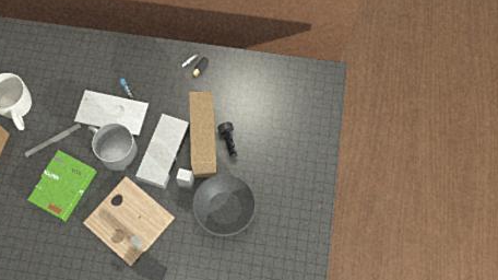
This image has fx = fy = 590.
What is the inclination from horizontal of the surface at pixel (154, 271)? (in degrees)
1

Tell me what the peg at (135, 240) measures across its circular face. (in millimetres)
17

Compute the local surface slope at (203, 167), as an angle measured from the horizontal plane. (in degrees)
89

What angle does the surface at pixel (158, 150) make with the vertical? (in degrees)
90

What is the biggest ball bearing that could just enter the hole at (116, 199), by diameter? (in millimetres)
24

